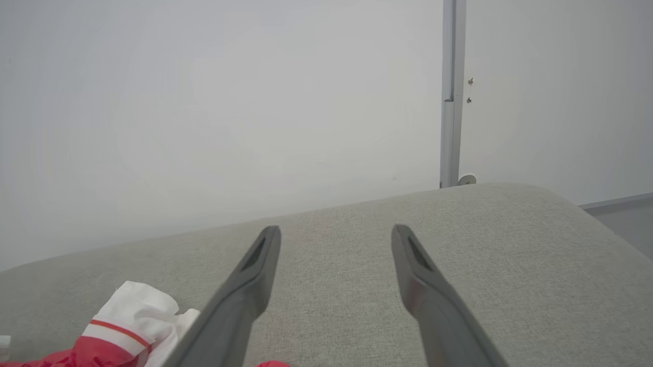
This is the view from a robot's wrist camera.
Prompt: At what distance from the camera does the spot at <615, 15> appear? Reply in plain English.
Response: The photo places the spot at <615, 15> at a depth of 54.7 cm.

Prompt: what is distance of the spot at <103, 183> to the camera
Reply in plain English.
Response: Measured from the camera, the spot at <103, 183> is 58.0 cm away.

Prompt: Using depth, how far is the spot at <615, 15> from the spot at <378, 279>? Reply in plain English.
Response: Measured point to point, the spot at <615, 15> and the spot at <378, 279> are 77.1 cm apart.

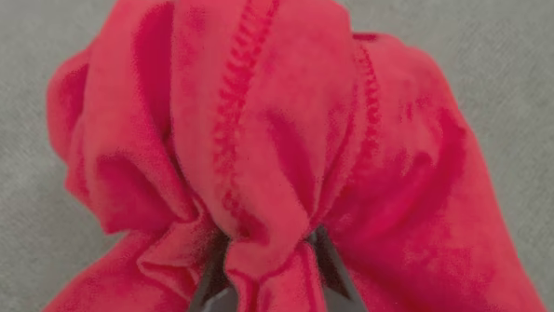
Prompt: At what distance from the camera does the spot at <536, 237> appear? Reply in plain English.
Response: The photo places the spot at <536, 237> at a depth of 23.7 cm.

Prompt: what is distance of the spot at <510, 194> to the camera
Reply in plain English.
Response: Measured from the camera, the spot at <510, 194> is 24.5 cm away.

Prompt: Using depth, how far is the spot at <40, 121> from the spot at <548, 175>? Reply in plain English.
Response: Measured point to point, the spot at <40, 121> and the spot at <548, 175> are 28.2 cm apart.

